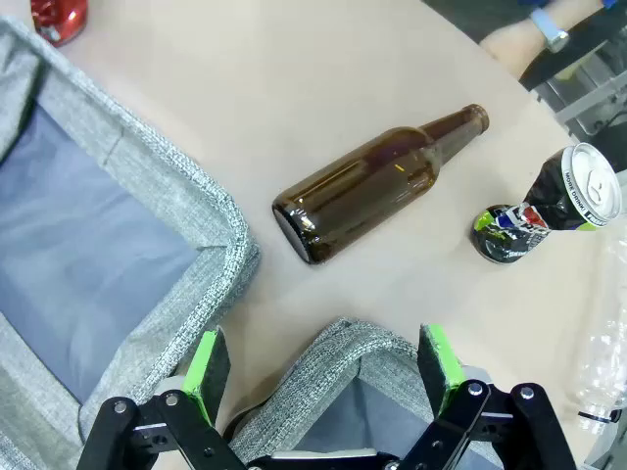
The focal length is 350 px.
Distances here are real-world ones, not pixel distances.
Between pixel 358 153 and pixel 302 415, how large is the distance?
0.550 ft

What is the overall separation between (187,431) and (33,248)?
24.7cm

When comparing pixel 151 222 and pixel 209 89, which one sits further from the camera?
pixel 209 89

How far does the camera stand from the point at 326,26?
29.5 centimetres

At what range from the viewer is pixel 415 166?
236 mm

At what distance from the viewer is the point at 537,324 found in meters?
0.284

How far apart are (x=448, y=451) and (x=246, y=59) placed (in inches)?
12.18

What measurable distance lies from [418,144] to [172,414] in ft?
0.734

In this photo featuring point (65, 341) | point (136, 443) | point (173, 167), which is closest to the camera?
point (136, 443)

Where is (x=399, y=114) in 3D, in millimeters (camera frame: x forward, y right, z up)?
(291, 74, 112)

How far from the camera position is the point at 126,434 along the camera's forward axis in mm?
76

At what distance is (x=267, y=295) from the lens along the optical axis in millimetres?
254

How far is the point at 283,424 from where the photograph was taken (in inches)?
6.37

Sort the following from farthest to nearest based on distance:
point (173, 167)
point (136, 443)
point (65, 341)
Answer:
point (65, 341) → point (173, 167) → point (136, 443)

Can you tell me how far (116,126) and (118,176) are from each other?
0.040m

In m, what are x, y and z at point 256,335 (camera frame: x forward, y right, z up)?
(0.249, -0.042, -0.067)

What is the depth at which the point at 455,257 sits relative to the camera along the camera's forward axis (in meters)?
0.279

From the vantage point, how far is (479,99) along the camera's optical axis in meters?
0.308

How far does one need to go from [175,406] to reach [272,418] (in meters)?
0.095

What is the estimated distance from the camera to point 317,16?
0.971 ft

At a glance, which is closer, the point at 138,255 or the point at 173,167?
the point at 173,167

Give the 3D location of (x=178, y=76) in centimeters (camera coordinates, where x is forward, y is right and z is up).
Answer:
(26.8, -11.6, 14.2)

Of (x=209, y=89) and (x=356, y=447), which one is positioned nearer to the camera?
(x=356, y=447)
